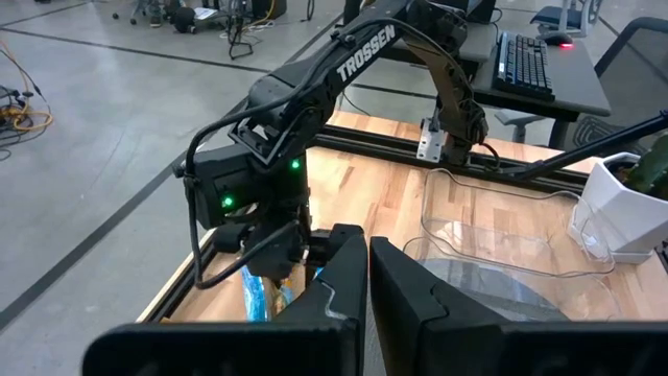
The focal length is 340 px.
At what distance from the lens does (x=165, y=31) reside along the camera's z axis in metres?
3.803

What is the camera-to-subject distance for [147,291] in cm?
143.6

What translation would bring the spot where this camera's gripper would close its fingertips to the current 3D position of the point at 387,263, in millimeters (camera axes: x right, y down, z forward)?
(2, -1, -26)

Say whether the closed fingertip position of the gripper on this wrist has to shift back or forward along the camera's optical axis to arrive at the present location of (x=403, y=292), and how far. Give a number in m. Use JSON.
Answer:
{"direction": "back", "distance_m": 0.041}

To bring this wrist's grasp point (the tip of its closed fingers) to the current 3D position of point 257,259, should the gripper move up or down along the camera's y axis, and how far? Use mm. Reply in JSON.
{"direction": "down", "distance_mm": 53}

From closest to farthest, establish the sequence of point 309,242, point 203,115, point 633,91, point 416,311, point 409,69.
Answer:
1. point 416,311
2. point 309,242
3. point 633,91
4. point 203,115
5. point 409,69

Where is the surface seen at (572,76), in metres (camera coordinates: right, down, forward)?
(0.684, -0.332, 0.972)

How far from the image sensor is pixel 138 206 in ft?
5.948

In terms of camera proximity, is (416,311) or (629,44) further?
(629,44)

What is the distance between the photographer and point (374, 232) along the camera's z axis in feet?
1.995

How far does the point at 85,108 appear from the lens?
2553 millimetres

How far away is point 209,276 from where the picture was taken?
0.528 metres

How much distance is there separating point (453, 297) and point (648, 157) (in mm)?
628

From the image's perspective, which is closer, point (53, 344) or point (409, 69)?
point (53, 344)

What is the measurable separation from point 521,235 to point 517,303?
154 mm

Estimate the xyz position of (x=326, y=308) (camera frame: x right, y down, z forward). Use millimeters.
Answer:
(-2, 22, 62)

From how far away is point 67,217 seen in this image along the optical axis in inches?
68.51

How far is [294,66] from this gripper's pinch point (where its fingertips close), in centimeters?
29.1

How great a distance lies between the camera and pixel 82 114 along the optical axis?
2478 millimetres

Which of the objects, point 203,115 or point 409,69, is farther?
point 409,69

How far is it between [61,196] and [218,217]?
6.871 ft

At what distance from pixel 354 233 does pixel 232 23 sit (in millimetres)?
3937

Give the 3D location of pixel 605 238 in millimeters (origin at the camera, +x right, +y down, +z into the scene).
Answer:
(447, 79, 556)

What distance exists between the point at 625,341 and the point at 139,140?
103.91 inches

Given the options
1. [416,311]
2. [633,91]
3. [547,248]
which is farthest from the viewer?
[633,91]

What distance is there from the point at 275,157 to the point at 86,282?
1.601 metres

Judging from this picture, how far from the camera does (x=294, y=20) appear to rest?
4.210 metres
